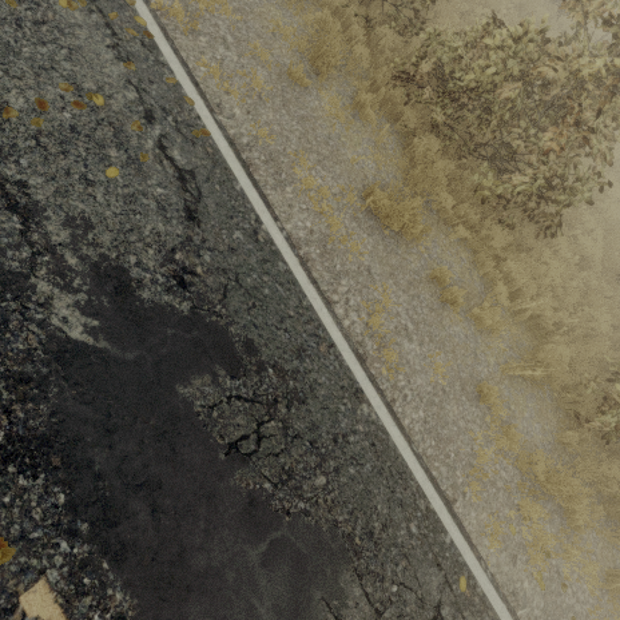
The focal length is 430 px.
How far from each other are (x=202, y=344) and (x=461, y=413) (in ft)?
13.1

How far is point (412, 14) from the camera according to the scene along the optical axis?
27.1 feet

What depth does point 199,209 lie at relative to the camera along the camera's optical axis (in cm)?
478

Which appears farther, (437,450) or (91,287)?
(437,450)

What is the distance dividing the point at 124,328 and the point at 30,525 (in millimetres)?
1658

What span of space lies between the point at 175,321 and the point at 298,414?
167 cm

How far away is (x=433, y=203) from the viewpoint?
24.0 feet

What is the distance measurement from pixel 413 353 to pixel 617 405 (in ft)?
11.3

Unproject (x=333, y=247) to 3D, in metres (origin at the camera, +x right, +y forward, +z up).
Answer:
(0.32, 5.96, 0.89)

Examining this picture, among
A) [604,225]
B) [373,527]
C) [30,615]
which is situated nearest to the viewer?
[30,615]

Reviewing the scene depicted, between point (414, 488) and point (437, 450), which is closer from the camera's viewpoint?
point (414, 488)

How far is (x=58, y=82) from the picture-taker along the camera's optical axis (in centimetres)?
425

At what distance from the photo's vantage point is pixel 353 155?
651 cm

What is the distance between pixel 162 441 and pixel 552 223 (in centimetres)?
702

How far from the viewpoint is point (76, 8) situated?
4560mm

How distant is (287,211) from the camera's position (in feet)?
18.6

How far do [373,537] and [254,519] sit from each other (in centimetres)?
146

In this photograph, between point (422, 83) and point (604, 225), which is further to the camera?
point (604, 225)

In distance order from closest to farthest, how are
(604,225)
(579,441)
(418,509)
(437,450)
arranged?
(418,509), (437,450), (579,441), (604,225)

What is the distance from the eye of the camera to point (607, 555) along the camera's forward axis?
7.21 metres

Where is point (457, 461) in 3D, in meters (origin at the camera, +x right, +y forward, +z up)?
(1.99, 6.10, -2.02)

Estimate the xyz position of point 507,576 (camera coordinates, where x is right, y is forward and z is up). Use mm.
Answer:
(2538, 5984, -3416)

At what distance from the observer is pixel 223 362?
4456 millimetres
